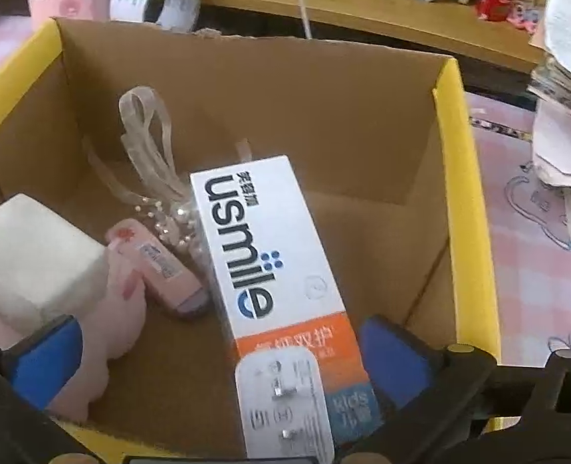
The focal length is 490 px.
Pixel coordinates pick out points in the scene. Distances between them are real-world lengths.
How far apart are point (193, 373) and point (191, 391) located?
0.41 inches

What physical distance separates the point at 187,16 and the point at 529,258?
14.83 inches

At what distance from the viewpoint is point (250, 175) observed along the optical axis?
0.256 metres

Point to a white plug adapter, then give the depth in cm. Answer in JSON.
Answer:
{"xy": [286, 399], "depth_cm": 15.6}

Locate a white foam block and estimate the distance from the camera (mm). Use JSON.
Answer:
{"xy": [30, 260], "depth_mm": 173}

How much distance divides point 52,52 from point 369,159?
21.1 cm

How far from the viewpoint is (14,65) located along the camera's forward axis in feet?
0.777

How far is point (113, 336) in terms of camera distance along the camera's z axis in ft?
0.717

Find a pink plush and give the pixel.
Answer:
(110,300)

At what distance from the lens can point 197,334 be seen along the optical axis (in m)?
0.268

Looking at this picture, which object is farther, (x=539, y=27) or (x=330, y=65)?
(x=539, y=27)

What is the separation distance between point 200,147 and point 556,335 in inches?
10.60

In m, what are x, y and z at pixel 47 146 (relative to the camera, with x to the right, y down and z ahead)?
(-0.147, -0.053, 0.281)

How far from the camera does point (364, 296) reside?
29.0 centimetres

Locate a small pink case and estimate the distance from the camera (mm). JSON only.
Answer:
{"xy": [161, 265], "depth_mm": 275}

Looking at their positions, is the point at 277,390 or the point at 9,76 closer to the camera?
the point at 277,390

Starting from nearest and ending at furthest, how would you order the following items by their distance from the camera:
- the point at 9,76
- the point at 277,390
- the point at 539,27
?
1. the point at 277,390
2. the point at 9,76
3. the point at 539,27

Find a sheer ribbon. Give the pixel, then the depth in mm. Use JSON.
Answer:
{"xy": [149, 139], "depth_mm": 273}

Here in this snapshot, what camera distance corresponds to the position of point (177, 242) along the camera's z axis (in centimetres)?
28.7

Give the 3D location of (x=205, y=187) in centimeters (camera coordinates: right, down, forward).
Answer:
(-4.0, -2.2, 24.9)

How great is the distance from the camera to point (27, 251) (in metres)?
0.176

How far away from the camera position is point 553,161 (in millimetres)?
308
